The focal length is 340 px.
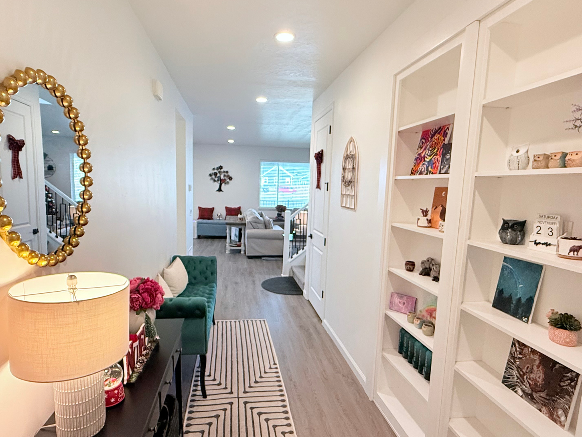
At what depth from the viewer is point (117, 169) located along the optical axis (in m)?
1.84

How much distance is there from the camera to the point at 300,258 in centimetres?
557

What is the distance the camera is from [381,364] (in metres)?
2.37

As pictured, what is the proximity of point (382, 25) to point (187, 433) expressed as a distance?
2848 millimetres

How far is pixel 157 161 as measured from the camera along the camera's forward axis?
282 centimetres

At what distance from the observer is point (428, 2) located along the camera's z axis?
1.89 metres

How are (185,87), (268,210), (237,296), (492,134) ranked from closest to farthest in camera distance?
(492,134) → (185,87) → (237,296) → (268,210)

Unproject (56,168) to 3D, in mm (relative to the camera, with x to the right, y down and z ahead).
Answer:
(-854, -181, 1211)

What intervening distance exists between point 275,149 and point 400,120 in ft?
25.8

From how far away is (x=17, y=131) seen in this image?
3.16 feet

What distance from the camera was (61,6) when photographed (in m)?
1.25

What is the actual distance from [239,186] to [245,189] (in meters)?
0.18

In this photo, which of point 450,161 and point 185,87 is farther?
point 185,87

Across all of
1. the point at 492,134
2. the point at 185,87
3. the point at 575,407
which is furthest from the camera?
the point at 185,87

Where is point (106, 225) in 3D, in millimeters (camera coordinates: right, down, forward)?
(-933, 35, 1680)

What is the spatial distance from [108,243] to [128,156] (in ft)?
1.98

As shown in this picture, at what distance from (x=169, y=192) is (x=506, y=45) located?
9.31ft

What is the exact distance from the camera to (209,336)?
3.04 metres

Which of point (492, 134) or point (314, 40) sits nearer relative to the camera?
point (492, 134)

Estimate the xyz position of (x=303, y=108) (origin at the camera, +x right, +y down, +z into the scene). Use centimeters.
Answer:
(14, -149, 476)

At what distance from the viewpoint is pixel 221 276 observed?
5467 millimetres

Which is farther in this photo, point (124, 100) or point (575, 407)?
point (124, 100)

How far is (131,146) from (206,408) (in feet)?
5.85
